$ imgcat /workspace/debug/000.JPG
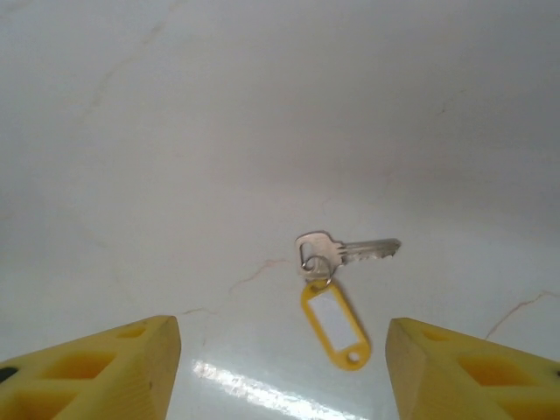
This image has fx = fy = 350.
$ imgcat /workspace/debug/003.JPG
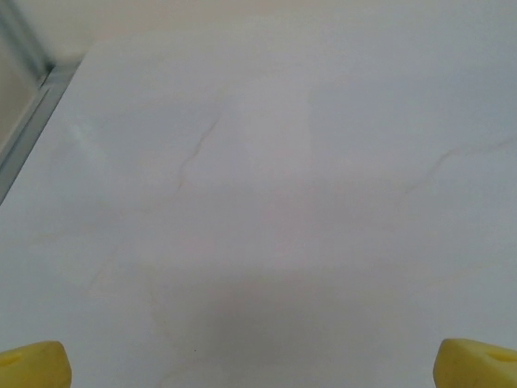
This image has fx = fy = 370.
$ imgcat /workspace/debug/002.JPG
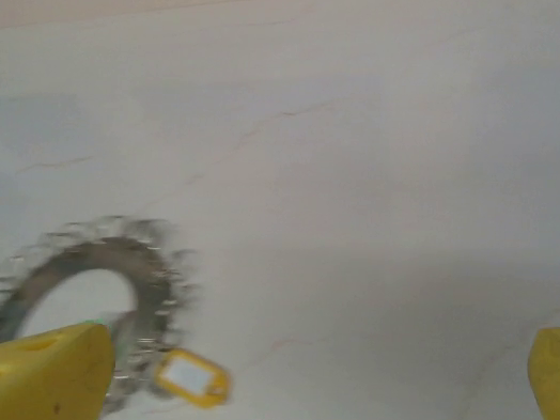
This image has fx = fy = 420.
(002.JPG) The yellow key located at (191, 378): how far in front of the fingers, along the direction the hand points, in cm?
10.1 centimetres.

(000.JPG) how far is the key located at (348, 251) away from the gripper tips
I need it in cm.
9.1 centimetres.

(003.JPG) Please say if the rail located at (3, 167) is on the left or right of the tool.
Left.

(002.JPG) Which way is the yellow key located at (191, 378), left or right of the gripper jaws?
Left.

